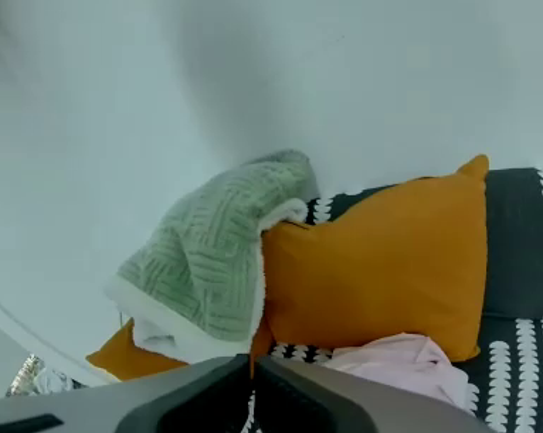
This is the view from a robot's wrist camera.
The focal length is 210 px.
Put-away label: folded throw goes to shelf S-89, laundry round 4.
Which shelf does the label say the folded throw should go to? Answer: The label says the folded throw should go to shelf S-89.
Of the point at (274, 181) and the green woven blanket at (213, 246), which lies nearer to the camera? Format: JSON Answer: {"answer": "green woven blanket at (213, 246)"}
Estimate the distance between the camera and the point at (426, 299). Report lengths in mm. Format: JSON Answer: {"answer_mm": 295}
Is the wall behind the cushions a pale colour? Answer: Yes, the wall behind the cushions is pale.
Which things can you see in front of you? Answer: I can see mustard-orange cushions, a green blanket with a pale underside, a pale pink cloth, dark fabric with a white pattern, a pale wall and my gripper.
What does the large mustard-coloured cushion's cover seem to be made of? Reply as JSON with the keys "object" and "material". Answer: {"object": "mustard-coloured cushion cover", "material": "fabric"}
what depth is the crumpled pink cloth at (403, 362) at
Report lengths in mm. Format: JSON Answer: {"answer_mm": 266}
